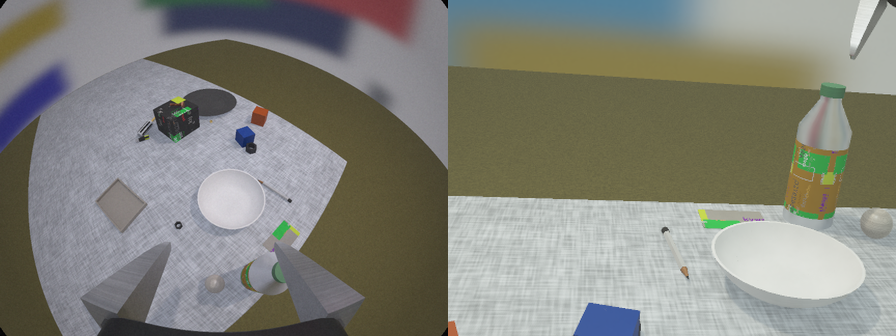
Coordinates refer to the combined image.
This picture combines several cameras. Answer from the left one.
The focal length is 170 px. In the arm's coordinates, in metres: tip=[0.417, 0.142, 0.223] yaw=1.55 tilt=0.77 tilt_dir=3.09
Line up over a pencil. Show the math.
Pencil: pixel (276, 191)
Going straight down, the gripper lands at: (220, 266)
Error right in the picture ~ 0.144 m
Error up in the picture ~ 0.182 m
Picture right, in the arm's axes = (cos(yaw), sin(yaw)) = (cos(1.55), sin(1.55)) = (0.021, 1.000)
Picture up, in the arm's axes = (-sin(yaw), cos(yaw)) = (-1.000, 0.021)
Move = error right * picture right + error up * picture up = 0.144 * (0.021, 1.000) + 0.182 * (-1.000, 0.021) = (-0.179, 0.148) m
New position = tip + move = (0.417, 0.142) + (-0.179, 0.148) = (0.238, 0.290) m
Length of the move = sqrt((-0.179)**2 + 0.148**2) = 0.232 m
Lined up before the move (within 0.02 m)? 0.232 >= 0.02, so no
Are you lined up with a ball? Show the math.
Ball: pixel (214, 283)
Going straight down, the gripper lands at: (220, 266)
Error right in the picture ~ -0.010 m
Error up in the picture ~ -0.038 m
Picture right, in the arm's axes = (cos(yaw), sin(yaw)) = (cos(1.55), sin(1.55)) = (0.021, 1.000)
Picture up, in the arm's axes = (-sin(yaw), cos(yaw)) = (-1.000, 0.021)
Move = error right * picture right + error up * picture up = -0.010 * (0.021, 1.000) + (-0.038) * (-1.000, 0.021) = (0.038, -0.011) m
New position = tip + move = (0.417, 0.142) + (0.038, -0.011) = (0.455, 0.131) m
Length of the move = sqrt(0.038**2 + (-0.011)**2) = 0.040 m
Lined up (within 0.02 m)? 0.040 >= 0.02, so no
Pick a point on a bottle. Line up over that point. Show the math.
Bottle: pixel (264, 275)
Going straight down, the gripper lands at: (220, 266)
Error right in the picture ~ 0.056 m
Error up in the picture ~ -0.028 m
Picture right, in the arm's axes = (cos(yaw), sin(yaw)) = (cos(1.55), sin(1.55)) = (0.021, 1.000)
Picture up, in the arm's axes = (-sin(yaw), cos(yaw)) = (-1.000, 0.021)
Move = error right * picture right + error up * picture up = 0.056 * (0.021, 1.000) + (-0.028) * (-1.000, 0.021) = (0.029, 0.055) m
New position = tip + move = (0.417, 0.142) + (0.029, 0.055) = (0.446, 0.197) m
Length of the move = sqrt(0.029**2 + 0.055**2) = 0.062 m
Lined up before the move (within 0.02 m)? 0.062 >= 0.02, so no
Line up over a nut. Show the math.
Nut: pixel (176, 223)
Going straight down, the gripper lands at: (220, 266)
Error right in the picture ~ -0.100 m
Error up in the picture ~ 0.094 m
Picture right, in the arm's axes = (cos(yaw), sin(yaw)) = (cos(1.55), sin(1.55)) = (0.021, 1.000)
Picture up, in the arm's axes = (-sin(yaw), cos(yaw)) = (-1.000, 0.021)
Move = error right * picture right + error up * picture up = -0.100 * (0.021, 1.000) + 0.094 * (-1.000, 0.021) = (-0.096, -0.098) m
New position = tip + move = (0.417, 0.142) + (-0.096, -0.098) = (0.321, 0.044) m
Length of the move = sqrt((-0.096)**2 + (-0.098)**2) = 0.137 m
Lined up before the move (within 0.02 m)? 0.137 >= 0.02, so no
